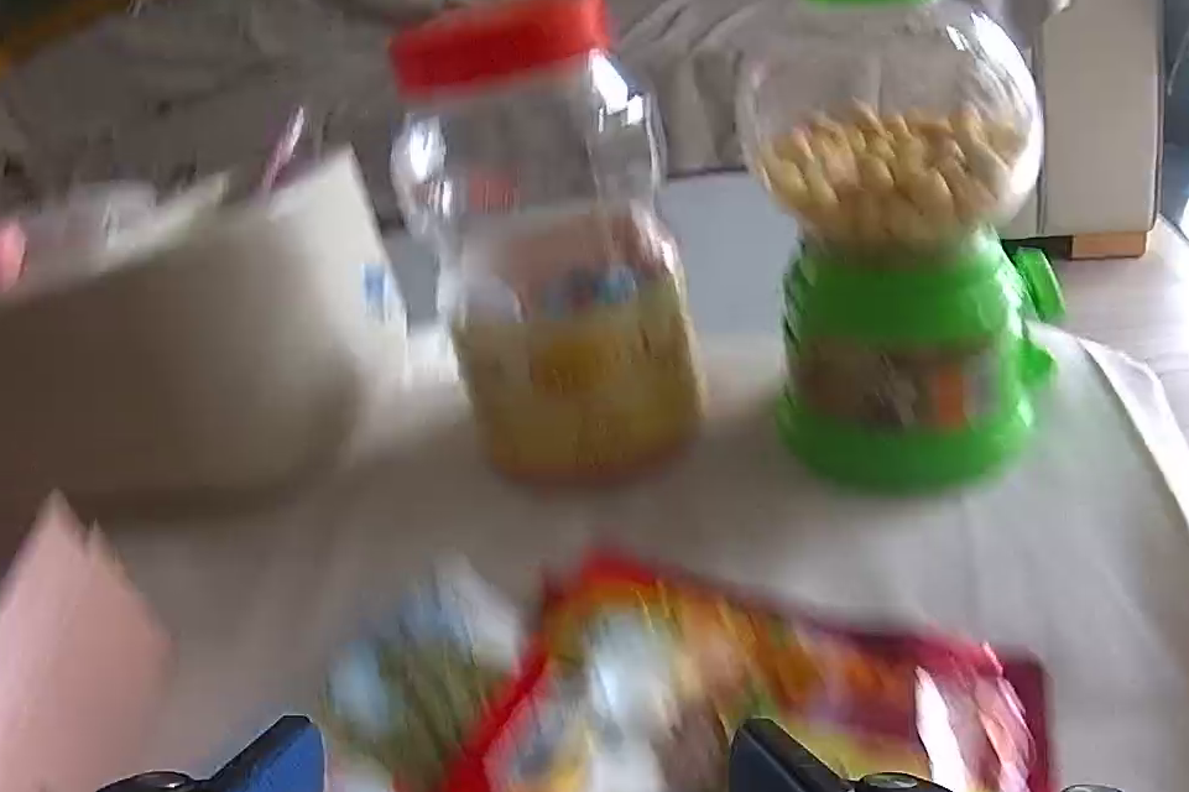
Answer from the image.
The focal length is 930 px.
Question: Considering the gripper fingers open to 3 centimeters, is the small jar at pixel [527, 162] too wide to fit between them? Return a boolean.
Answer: true

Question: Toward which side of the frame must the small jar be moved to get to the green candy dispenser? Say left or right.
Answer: right

